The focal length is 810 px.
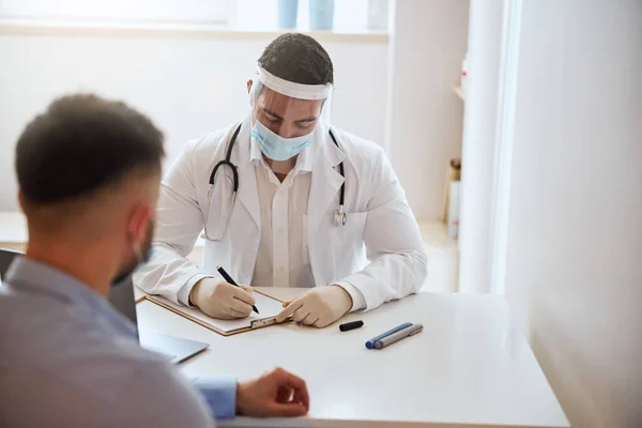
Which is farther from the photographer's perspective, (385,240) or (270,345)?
(385,240)

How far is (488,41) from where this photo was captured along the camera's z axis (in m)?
2.93

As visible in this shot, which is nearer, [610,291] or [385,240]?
[610,291]

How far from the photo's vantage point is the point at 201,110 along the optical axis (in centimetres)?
382

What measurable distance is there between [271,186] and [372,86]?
1737 mm

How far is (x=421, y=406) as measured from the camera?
55.7 inches

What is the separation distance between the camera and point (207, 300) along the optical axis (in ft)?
5.89

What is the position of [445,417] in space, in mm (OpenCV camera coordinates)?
(210, 344, 1374)

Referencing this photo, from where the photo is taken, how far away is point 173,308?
1847 mm

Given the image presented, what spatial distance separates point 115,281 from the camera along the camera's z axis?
1065 millimetres

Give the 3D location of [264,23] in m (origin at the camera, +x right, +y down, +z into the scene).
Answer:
(-0.27, -0.91, 3.87)

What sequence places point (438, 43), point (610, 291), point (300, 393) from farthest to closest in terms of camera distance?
point (438, 43) → point (610, 291) → point (300, 393)

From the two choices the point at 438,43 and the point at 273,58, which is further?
the point at 438,43

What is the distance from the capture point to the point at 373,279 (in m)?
1.91

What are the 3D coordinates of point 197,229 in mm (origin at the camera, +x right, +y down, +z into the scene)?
(-329, 41, 2166)

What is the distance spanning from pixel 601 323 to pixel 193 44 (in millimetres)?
2537

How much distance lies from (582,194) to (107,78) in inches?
101

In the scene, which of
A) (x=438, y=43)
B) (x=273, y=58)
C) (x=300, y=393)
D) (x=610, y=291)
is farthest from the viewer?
(x=438, y=43)

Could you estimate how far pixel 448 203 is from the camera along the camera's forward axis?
3.66m

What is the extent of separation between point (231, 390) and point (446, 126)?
8.21 ft

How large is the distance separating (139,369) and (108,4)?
3.26 m

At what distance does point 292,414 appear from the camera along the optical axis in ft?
4.48

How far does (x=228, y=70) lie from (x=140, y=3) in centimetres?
56
